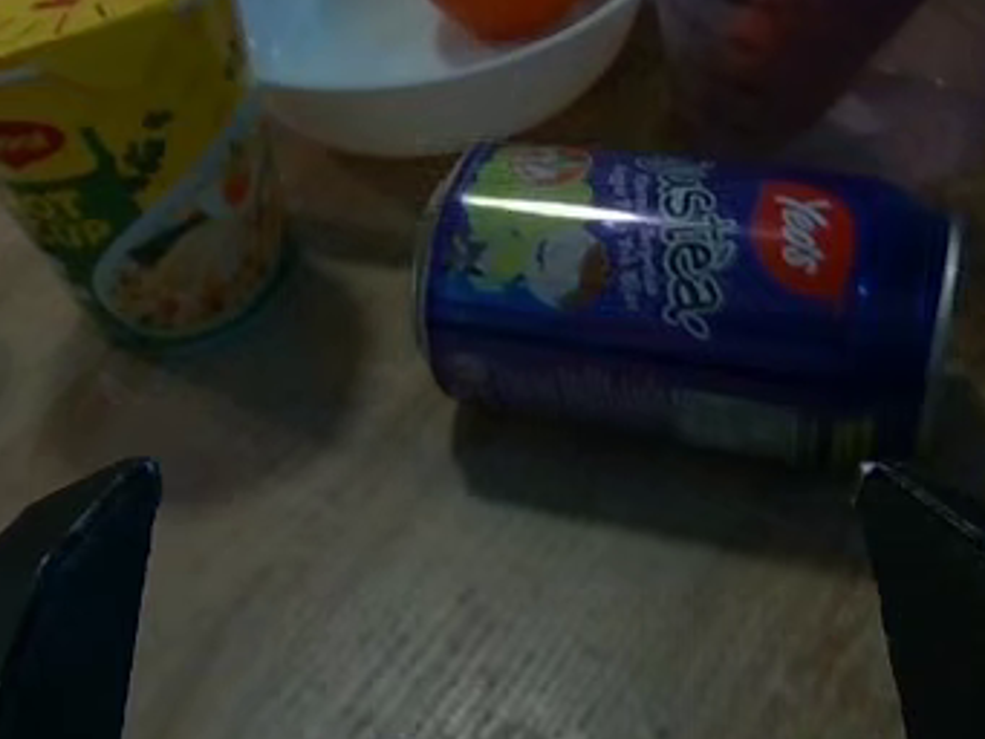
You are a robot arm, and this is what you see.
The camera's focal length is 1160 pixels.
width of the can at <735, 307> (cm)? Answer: Roughly 6.1 cm.
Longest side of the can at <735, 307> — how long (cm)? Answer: Roughly 11.5 cm.
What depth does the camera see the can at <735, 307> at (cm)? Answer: Roughly 24.3 cm.
